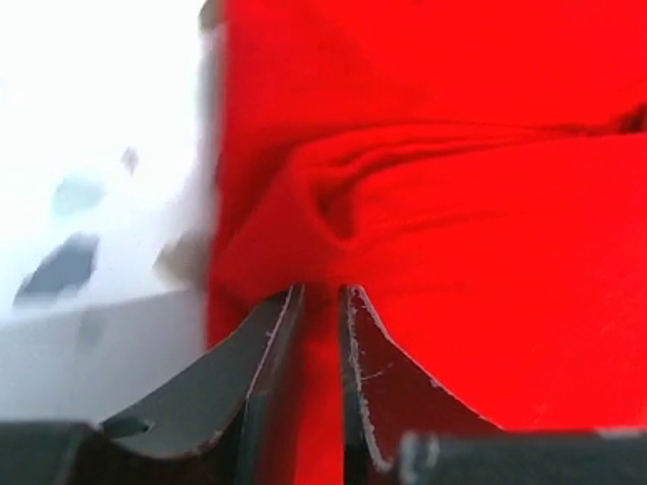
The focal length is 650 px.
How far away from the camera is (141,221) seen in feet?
0.442

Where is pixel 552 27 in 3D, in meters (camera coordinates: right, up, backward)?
(0.061, 0.057, -0.166)

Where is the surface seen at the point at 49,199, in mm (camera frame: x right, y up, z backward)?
(-51, 8, -124)

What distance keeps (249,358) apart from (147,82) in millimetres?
61

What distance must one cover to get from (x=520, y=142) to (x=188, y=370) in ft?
0.366

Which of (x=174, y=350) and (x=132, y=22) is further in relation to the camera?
(x=174, y=350)

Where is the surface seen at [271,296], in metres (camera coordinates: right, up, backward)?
(-0.010, -0.011, -0.135)

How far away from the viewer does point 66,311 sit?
0.131 meters

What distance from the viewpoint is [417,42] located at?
5.79 inches

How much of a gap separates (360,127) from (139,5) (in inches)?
2.11

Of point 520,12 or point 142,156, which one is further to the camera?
point 520,12

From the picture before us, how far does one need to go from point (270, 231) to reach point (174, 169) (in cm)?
2.4

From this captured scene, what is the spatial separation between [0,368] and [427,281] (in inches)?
3.80

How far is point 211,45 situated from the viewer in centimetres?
13.2

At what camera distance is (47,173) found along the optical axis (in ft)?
0.402

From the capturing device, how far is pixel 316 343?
15.4 cm

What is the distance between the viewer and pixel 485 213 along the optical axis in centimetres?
16.9

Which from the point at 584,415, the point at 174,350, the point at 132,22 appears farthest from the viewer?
the point at 584,415

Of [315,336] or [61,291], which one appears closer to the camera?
[61,291]

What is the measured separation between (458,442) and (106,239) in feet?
0.362

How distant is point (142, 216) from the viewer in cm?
13.4

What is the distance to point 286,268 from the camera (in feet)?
0.479

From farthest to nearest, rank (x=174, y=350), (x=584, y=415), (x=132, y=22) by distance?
(x=584, y=415) → (x=174, y=350) → (x=132, y=22)
